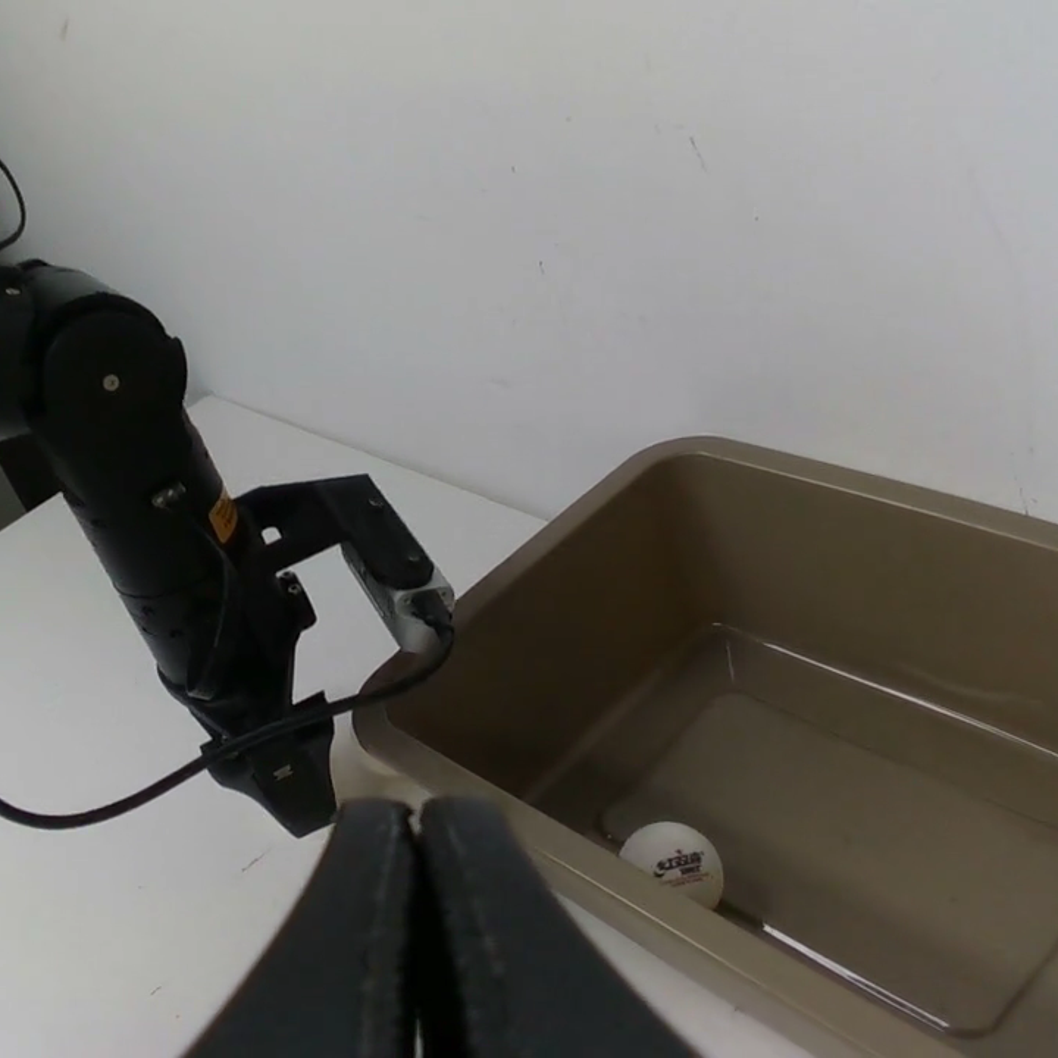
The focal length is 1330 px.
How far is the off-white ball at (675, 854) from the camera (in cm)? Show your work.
Actual span ~ 3.9 cm
Edge pixels: (635, 832), (724, 881)
Span in pixels = sqrt((724 - 635)**2 + (881 - 832)**2) = 102 px
Distance = focal length * actual span / span in pixels = 1330 * 3.9 / 102 = 50.9 cm
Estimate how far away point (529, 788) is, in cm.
60.7
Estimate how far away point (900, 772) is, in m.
0.565
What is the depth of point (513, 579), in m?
0.591
